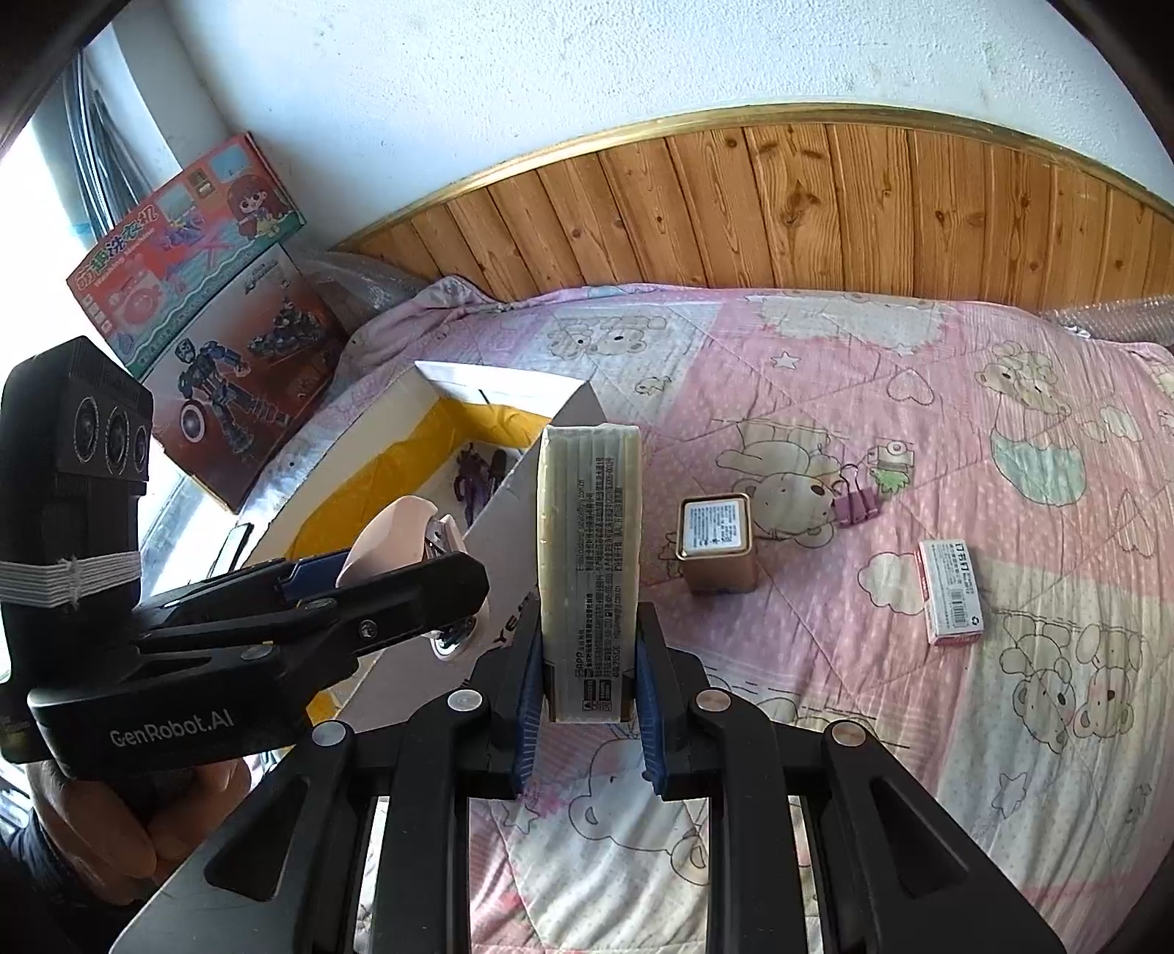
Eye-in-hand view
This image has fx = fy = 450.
Assuming x increases rightward, does the wooden headboard at pixel column 807, row 213 have a larger x-coordinate than the image's centre pixel?
Answer:
Yes
Which way should I slide the picture under the crop box to centre the wooden headboard at pixel column 807, row 213, left or right?
Answer:
Left
To move the small staple box at pixel column 950, row 591 to the centre of the picture, should it be slid left or right?
Answer:
Left
